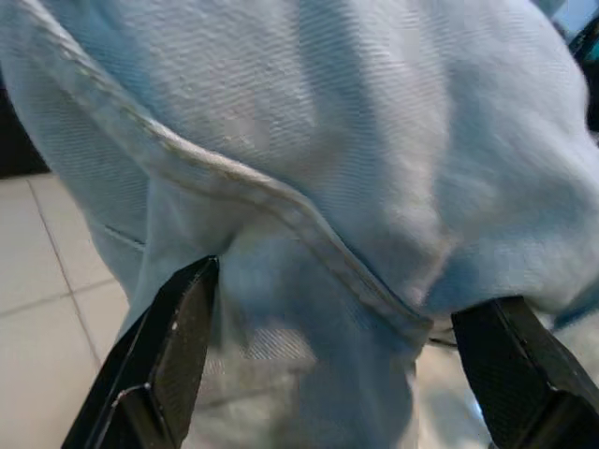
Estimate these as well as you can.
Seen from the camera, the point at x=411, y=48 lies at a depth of 7 centimetres.
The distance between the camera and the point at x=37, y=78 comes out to 8 centimetres.
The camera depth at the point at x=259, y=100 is 7 centimetres.
